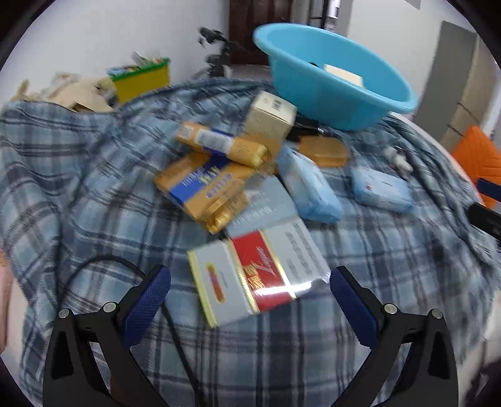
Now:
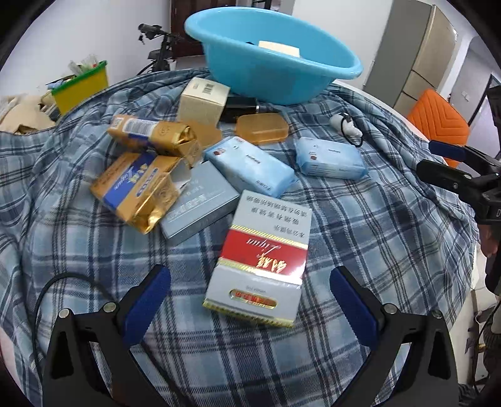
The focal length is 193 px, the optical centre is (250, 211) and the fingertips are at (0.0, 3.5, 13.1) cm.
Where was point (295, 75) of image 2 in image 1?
[356, 104]
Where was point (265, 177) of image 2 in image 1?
[326, 200]
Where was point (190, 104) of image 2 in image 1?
[259, 117]
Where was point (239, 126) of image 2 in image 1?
[303, 146]
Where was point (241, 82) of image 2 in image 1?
[304, 103]
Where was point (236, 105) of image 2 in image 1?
[300, 125]
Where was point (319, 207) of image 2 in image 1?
[367, 235]
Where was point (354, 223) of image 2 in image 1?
[395, 254]
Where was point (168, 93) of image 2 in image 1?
[237, 102]
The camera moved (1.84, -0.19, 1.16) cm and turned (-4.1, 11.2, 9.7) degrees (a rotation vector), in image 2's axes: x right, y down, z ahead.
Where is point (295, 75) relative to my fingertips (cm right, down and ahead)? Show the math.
Same point in image 1: (356, 104)
Lens distortion: too large to triangulate
Depth by eye ≈ 19.9 cm
Right of the camera ≈ 5.8 cm
Down from the camera ≈ -17.6 cm
From the fingertips = (right, down, depth) − fingertips = (5.8, -17.6, 19.9) − (0.0, 3.5, 13.1) = (5.8, -21.1, 6.8) cm
Between the fingers? no
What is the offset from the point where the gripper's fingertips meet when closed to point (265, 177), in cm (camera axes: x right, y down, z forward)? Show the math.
Same point in image 1: (326, 200)
Lens distortion: too large to triangulate
Depth by eye ≈ 16.1 cm
Right of the camera = (x − centre x) × depth / focal length = (265 − 250) × 16.1 / 193 = 1.3 cm
Down from the camera = (y − centre y) × depth / focal length = (177 − 211) × 16.1 / 193 = -2.8 cm
From the fingertips = (right, down, depth) − fingertips = (1.3, -2.8, 16.1) − (0.0, 3.5, 13.1) = (1.3, -6.3, 3.0) cm
Between the fingers? no
